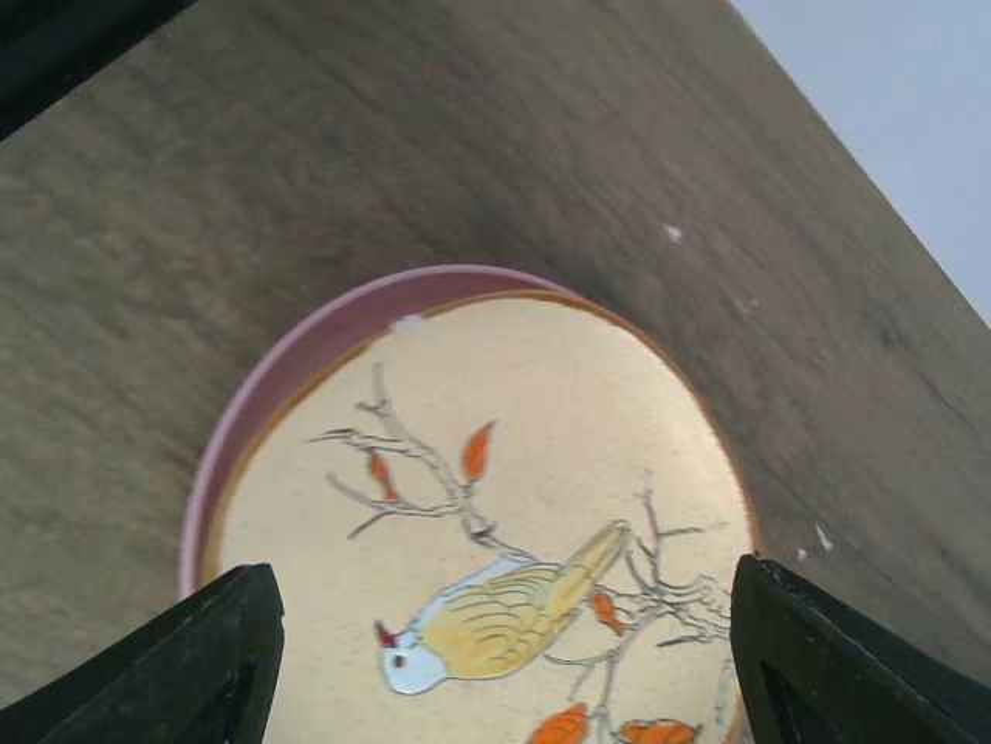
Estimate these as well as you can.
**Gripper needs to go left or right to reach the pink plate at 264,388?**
The pink plate at 264,388? left.

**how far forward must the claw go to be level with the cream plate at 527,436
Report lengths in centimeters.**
Approximately 11.5 centimeters.

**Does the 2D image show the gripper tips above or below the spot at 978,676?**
In the 2D image, the gripper tips are above the spot at 978,676.

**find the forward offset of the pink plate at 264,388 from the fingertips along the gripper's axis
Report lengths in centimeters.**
That'd be 9.2 centimeters.

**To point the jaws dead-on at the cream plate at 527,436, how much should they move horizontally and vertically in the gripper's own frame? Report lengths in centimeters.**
It's 0.8 centimeters right and 3.8 centimeters down.

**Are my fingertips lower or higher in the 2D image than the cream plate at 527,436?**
In the 2D image, the fingertips appear lower than the cream plate at 527,436.

